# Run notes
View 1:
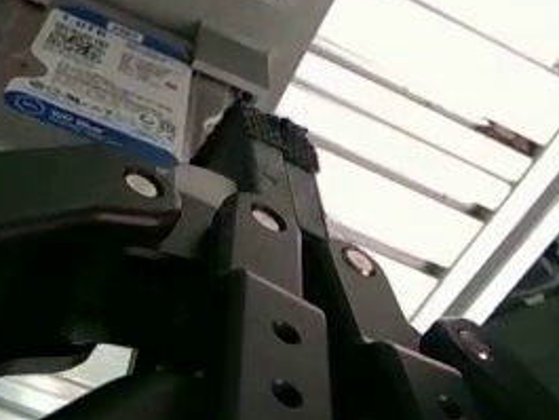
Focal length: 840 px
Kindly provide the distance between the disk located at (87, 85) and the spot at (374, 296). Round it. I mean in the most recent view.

18 centimetres

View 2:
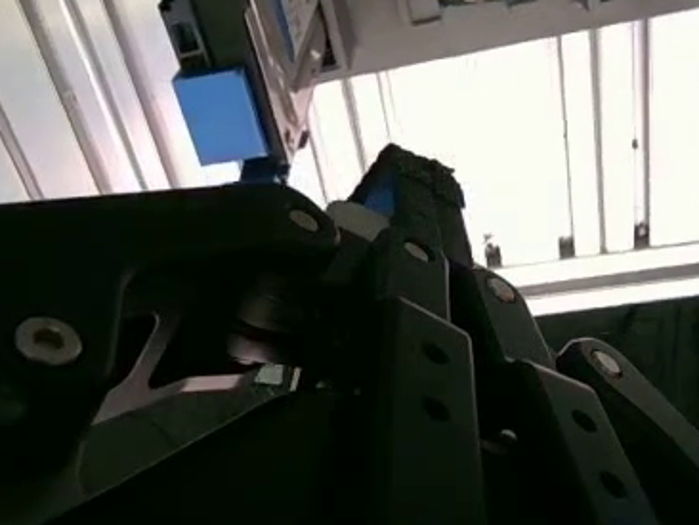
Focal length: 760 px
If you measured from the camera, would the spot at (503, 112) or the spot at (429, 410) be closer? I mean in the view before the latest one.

The spot at (429, 410)

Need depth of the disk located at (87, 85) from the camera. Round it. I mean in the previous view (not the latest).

28 centimetres

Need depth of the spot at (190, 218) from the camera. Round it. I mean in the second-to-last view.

13 centimetres

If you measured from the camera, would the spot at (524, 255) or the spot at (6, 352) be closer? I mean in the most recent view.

The spot at (6, 352)

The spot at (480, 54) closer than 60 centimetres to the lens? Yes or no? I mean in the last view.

Yes

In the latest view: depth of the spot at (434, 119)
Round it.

37 centimetres

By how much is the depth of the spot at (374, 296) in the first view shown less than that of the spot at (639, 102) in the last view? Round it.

24 centimetres

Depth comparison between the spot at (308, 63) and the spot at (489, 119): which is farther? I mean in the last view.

The spot at (489, 119)

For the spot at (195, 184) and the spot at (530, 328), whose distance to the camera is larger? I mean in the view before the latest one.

The spot at (530, 328)

